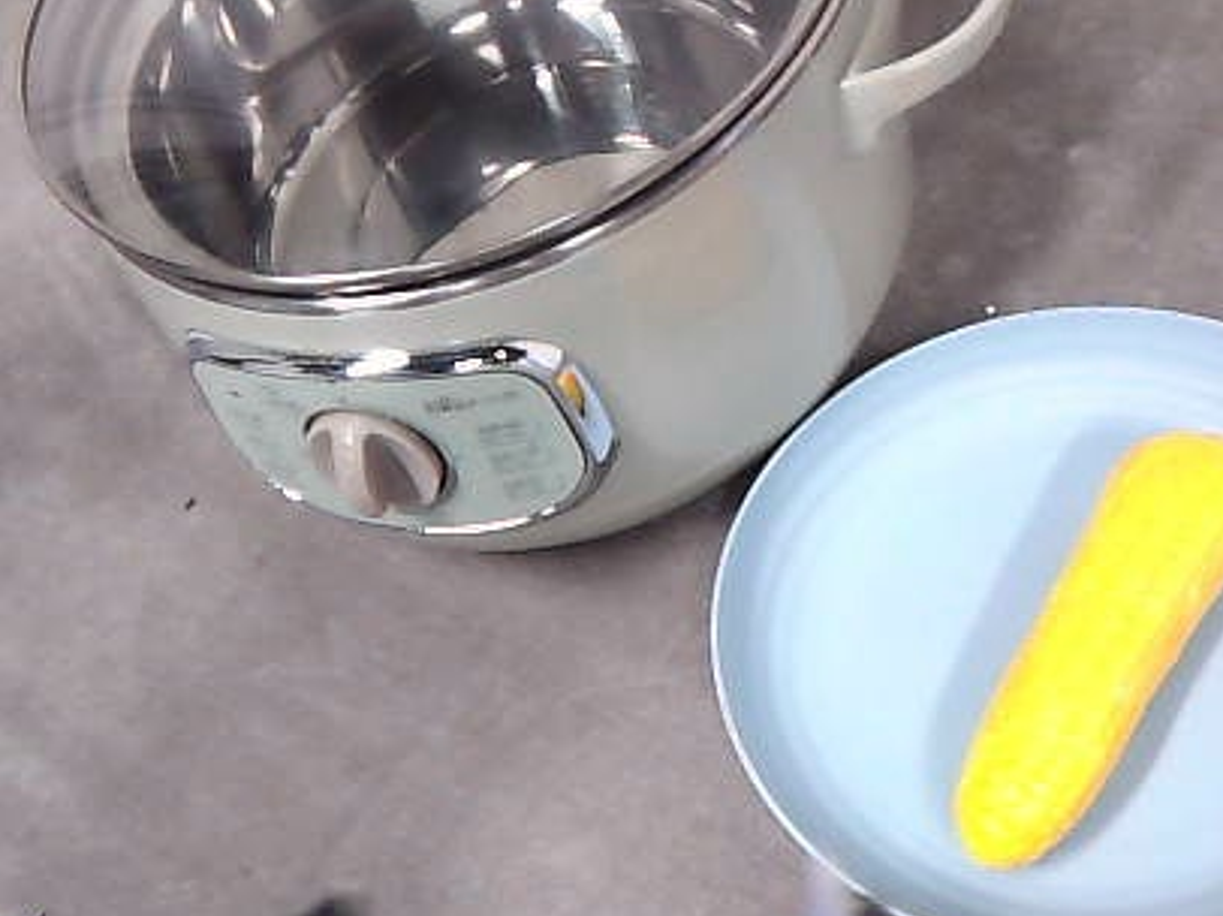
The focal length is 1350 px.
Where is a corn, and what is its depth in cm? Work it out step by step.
Position in the image: (1182, 510)
Endpoints: (992, 866), (1221, 438)
Apparent size = √((1221 - 992)² + (866 - 438)²) = 485 px
Physical size ≈ 13.1 cm
Distance from the camera = focal length × physical size / apparent size = 1350 × 13.1 / 485 = 36.5 cm
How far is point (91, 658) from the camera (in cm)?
47.6
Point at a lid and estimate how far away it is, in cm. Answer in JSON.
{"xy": [269, 112], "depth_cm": 45.4}
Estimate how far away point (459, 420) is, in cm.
35.5
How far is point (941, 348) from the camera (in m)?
0.416
